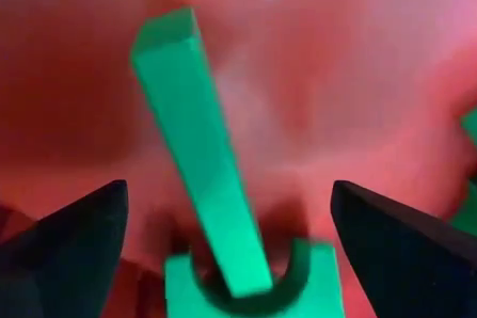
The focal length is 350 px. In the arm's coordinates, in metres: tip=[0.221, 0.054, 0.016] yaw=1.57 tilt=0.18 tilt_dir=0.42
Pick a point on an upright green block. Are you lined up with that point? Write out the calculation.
Upright green block: at (199, 169)
Where the gripper would land: (231, 196)
Error right in the image ~ -0.011 m
Error up in the image ~ 0.018 m
Image right, in the arm's axes = (cos(yaw), sin(yaw)) = (cos(1.57), sin(1.57)) = (0.001, 1.000)
Image up, in the arm's axes = (-sin(yaw), cos(yaw)) = (-1.000, 0.001)
Move = error right * image right + error up * image up = -0.011 * (0.001, 1.000) + 0.018 * (-1.000, 0.001) = (-0.018, -0.011) m
Target = tip + move = (0.221, 0.054) + (-0.018, -0.011) = (0.203, 0.043) m
Length of the move = sqrt((-0.018)**2 + (-0.011)**2) = 0.021 m
Lined up (within 0.02 m)? 0.021 >= 0.02, so no
